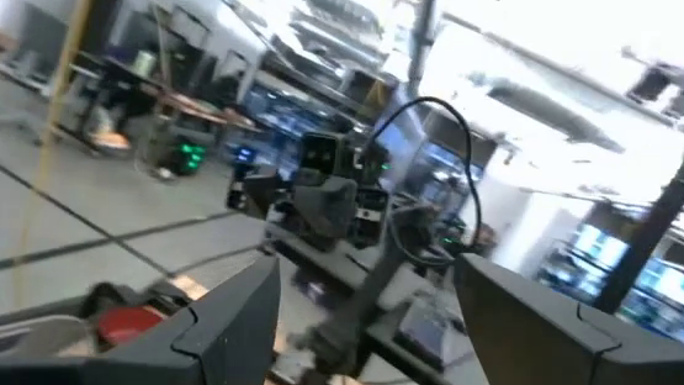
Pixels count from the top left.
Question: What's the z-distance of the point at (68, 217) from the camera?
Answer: approx. 2.601 m

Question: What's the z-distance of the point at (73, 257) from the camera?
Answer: approx. 2.237 m

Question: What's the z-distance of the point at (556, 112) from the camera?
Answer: approx. 4.254 m

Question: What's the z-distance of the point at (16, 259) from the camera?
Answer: approx. 1.954 m

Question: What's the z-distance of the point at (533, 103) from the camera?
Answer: approx. 4.294 m

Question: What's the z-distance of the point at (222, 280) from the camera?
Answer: approx. 2.912 m

